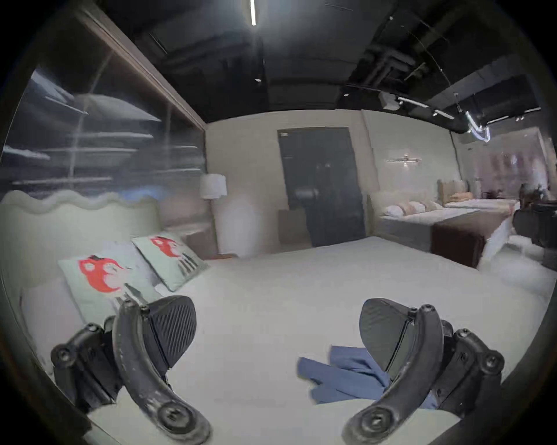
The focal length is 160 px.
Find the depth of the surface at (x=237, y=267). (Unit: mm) The surface at (x=237, y=267) sits about 1086 millimetres away.
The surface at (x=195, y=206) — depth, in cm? Maybe 224.4 centimetres.
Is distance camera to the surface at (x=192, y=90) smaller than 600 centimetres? Yes.
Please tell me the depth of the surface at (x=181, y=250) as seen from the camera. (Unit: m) The depth is 0.978 metres.
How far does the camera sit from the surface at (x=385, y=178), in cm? Roughly 283.2 centimetres from the viewpoint.
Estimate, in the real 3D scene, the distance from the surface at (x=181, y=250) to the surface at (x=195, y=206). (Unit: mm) I'd say 1455 millimetres.
